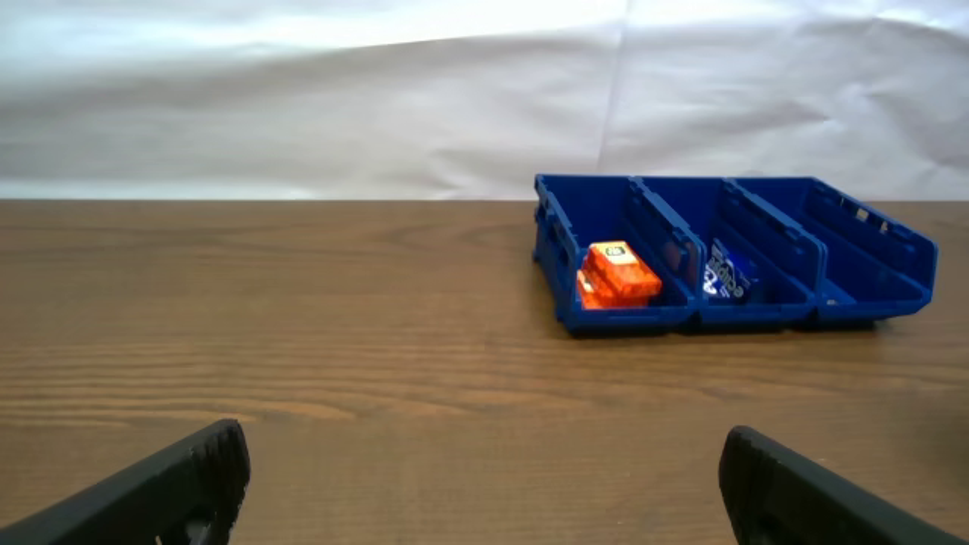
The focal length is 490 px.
- end effector tip to the blue packet distance: 0.394 metres
